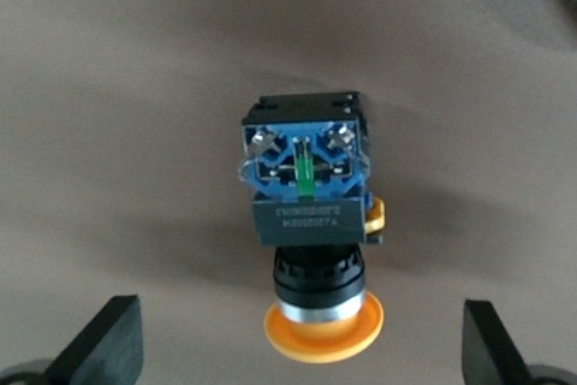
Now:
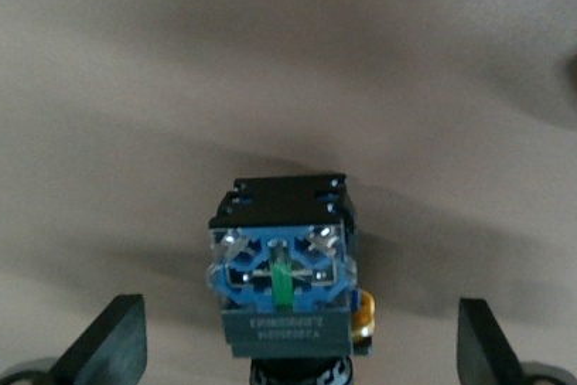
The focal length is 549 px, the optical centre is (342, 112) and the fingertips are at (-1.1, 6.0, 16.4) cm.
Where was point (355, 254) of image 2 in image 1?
[368, 154]
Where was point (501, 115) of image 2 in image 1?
[496, 37]
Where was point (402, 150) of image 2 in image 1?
[408, 70]
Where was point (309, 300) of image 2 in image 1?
[328, 191]
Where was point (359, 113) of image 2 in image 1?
[370, 37]
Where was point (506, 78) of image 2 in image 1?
[501, 3]
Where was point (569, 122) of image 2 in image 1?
[556, 43]
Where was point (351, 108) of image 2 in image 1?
[363, 32]
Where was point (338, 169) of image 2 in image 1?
[352, 87]
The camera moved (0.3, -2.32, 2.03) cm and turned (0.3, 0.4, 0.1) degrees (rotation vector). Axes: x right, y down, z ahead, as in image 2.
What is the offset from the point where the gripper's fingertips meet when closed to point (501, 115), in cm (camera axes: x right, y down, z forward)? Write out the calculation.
Match in image 1: (496, 37)
Lens distortion: small
Corrected for the turn = (496, 37) rotated by (-0.3, -0.4, -0.1) degrees = (492, 40)
Parallax in y = 40 - 115 = -75 px
Pixels from centre = 40 - 112 = -72 px
Depth = (focal length × move down - pixels from centre × move ahead) / parallax = (549 × (-2.32) - (-72) × 2.03) / (-75) = (-1273.68 - (-146.16)) / (-75) = -1127.52 / (-75) = 15.0 cm
Right of the camera = (x - centre x) × depth / focal length = (501 - 342) × 15.0 / 549 = 4.3 cm
Down from the camera = (y - centre y) × depth / focal length = (115 - 112) × 15.0 / 549 = 0.1 cm
From the fingertips = (right, down, depth) - fingertips = (4.3, 0.1, 15.0) - (-1.1, 6.0, 16.4) = (5.4, -5.9, -1.4) cm
Would closing now pinch that exact spot? no
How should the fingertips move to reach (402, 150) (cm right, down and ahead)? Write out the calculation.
Match in image 1: (408, 70)
Lens distortion: small
Corrected for the turn = (408, 70) rotated by (-0.3, -0.4, -0.1) degrees = (404, 73)
Parallax in y = 73 - 150 = -77 px
Pixels from centre = 73 - 112 = -39 px
Depth = (focal length × move down - pixels from centre × move ahead) / parallax = (549 × (-2.32) - (-39) × 2.03) / (-77) = (-1273.68 - (-79.17)) / (-77) = -1194.51 / (-77) = 15.5 cm
Right of the camera = (x - centre x) × depth / focal length = (402 - 342) × 15.5 / 549 = 1.7 cm
Down from the camera = (y - centre y) × depth / focal length = (150 - 112) × 15.5 / 549 = 1.1 cm
From the fingertips = (right, down, depth) - fingertips = (1.7, 1.1, 15.5) - (-1.1, 6.0, 16.4) = (2.8, -4.9, -0.9) cm
Would closing now pinch that exact spot? no
